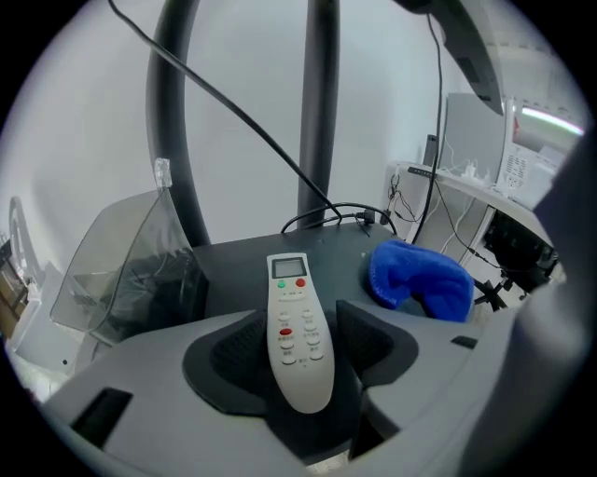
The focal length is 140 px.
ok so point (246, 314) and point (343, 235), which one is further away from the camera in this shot point (343, 235)
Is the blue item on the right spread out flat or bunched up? It is bunched up rather than spread out flat.
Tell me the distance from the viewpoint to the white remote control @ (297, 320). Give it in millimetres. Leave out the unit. 103
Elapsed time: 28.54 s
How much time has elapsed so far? 28.54 seconds have elapsed.
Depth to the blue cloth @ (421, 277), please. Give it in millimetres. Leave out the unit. 105
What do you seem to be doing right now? I seem to be picking up or holding a white remote control with my gripper.
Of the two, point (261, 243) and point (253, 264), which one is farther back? point (261, 243)
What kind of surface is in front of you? It is a flat, dark grey or black tabletop.
